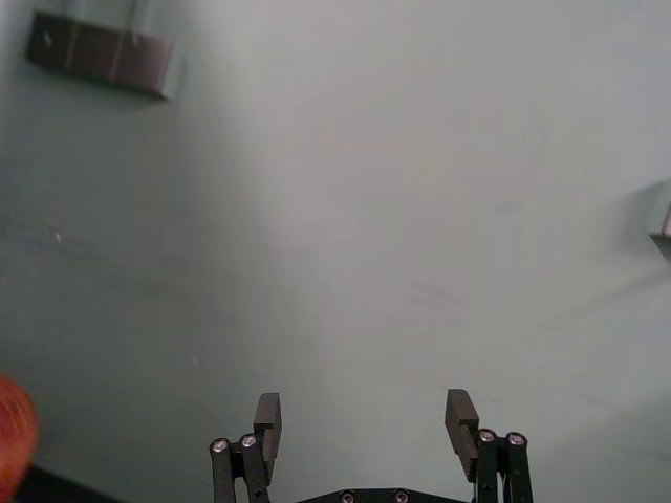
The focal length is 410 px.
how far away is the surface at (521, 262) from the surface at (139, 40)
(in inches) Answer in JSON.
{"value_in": 30.1}

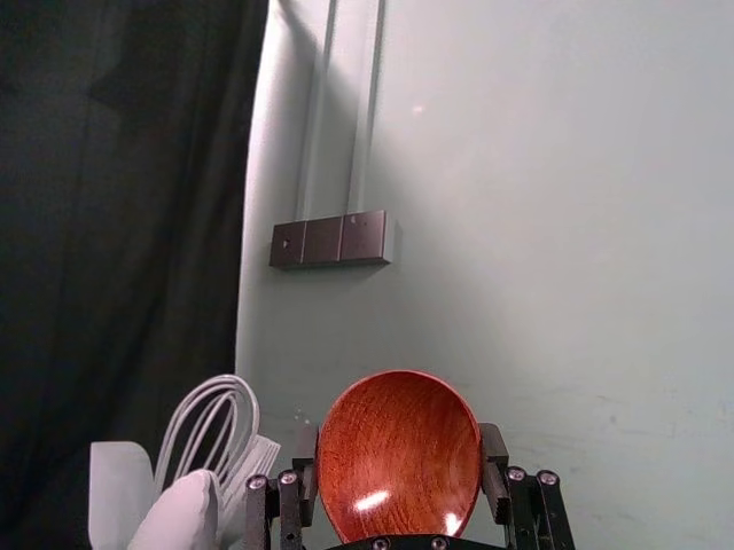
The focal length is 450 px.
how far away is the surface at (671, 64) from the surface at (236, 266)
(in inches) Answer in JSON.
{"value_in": 34.3}

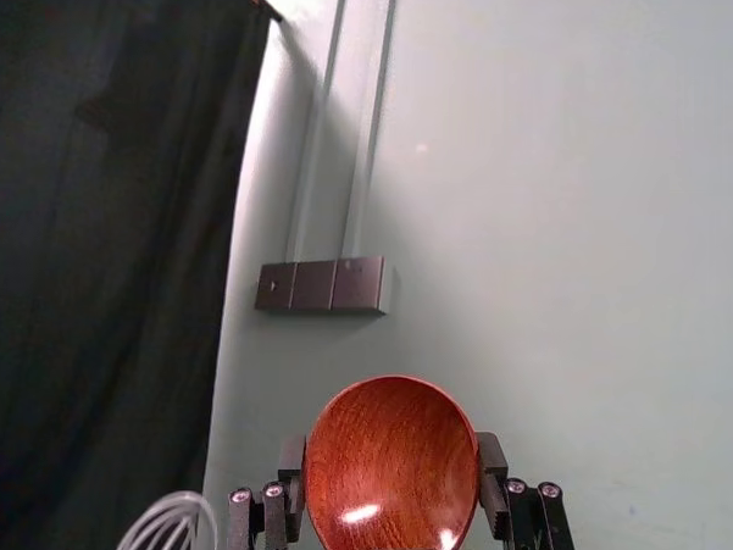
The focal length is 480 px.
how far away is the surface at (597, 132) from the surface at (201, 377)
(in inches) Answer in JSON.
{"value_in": 32.3}

